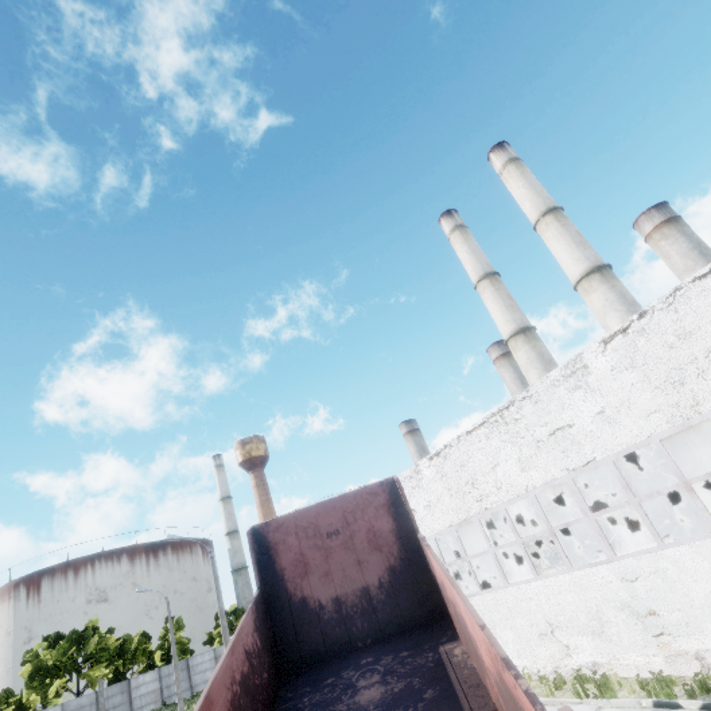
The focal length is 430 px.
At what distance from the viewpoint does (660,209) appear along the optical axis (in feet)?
234

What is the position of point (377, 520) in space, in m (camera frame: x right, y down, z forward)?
(0.40, 3.19, 8.07)

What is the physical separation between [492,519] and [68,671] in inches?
1836

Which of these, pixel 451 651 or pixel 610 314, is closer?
pixel 451 651

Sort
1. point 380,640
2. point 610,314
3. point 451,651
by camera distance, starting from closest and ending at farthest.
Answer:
point 451,651 < point 380,640 < point 610,314

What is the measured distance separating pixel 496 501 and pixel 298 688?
10.2 metres

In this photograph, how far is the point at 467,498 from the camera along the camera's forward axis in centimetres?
1574

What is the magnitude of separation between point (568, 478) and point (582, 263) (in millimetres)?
23907

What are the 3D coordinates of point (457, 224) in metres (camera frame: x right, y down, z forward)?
(9.50, -12.24, 42.39)

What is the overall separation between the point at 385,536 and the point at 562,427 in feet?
24.8

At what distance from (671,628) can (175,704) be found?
4653 cm

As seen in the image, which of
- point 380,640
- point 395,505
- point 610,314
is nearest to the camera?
point 380,640

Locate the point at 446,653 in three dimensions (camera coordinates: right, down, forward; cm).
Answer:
(131, 436, 605)

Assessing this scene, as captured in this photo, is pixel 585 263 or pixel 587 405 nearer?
pixel 587 405

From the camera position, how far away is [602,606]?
38.8 ft

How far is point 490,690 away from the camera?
15.7 feet

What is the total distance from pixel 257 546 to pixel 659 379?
1027 cm

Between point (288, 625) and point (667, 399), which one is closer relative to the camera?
point (288, 625)

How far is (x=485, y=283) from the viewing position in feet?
128

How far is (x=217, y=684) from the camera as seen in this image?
465 centimetres

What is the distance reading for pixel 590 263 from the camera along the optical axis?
31.8 meters

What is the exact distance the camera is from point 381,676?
5976 mm

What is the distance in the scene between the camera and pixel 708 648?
9898mm
